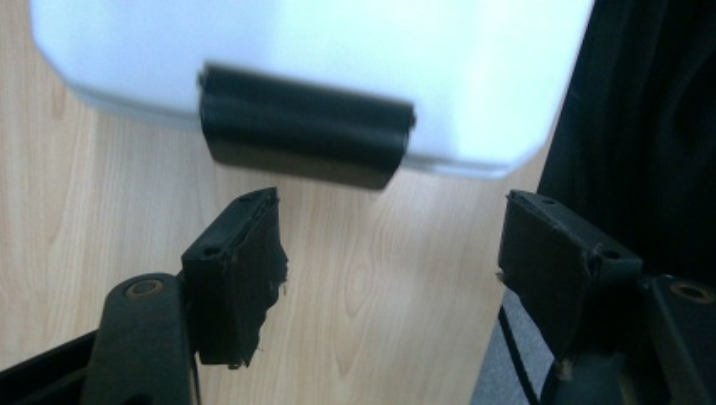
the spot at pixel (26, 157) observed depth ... 25 centimeters
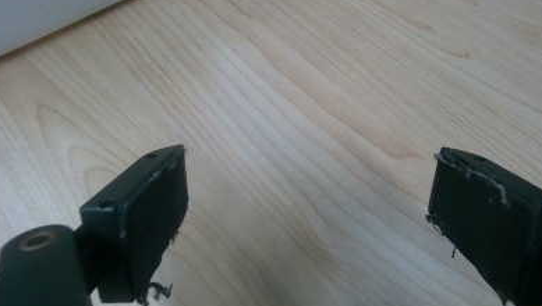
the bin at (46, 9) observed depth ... 16 centimeters
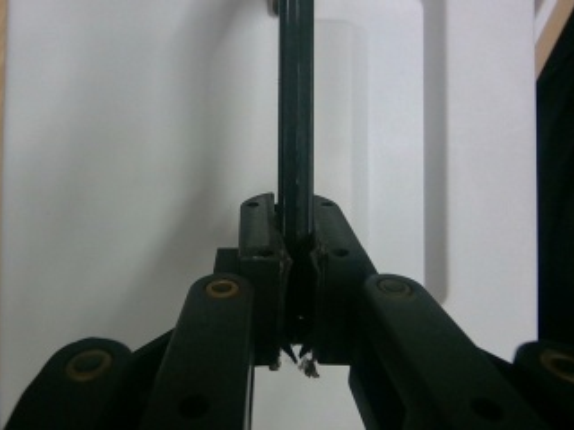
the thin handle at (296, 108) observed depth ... 9 centimeters
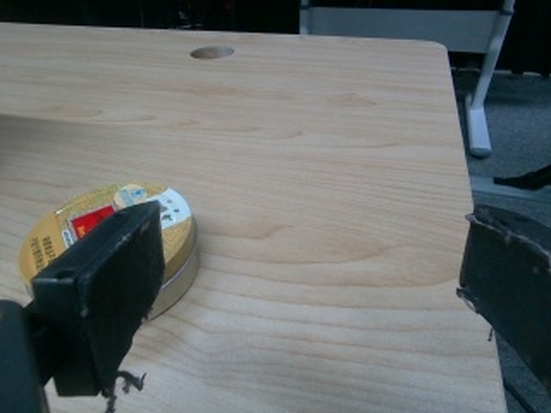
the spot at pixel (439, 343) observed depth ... 14 centimeters
